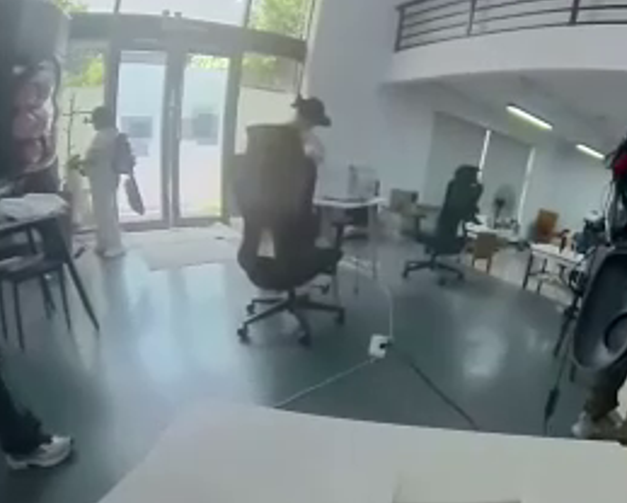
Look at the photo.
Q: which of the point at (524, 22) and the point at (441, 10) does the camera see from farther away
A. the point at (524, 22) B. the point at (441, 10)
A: B
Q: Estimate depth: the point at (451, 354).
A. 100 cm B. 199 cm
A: B
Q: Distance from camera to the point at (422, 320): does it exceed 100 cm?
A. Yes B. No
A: A
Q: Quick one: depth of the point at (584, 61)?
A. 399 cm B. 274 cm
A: B
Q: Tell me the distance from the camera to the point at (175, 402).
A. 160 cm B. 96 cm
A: A
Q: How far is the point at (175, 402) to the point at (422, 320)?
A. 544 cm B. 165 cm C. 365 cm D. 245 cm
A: B
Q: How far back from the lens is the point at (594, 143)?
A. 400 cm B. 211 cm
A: A
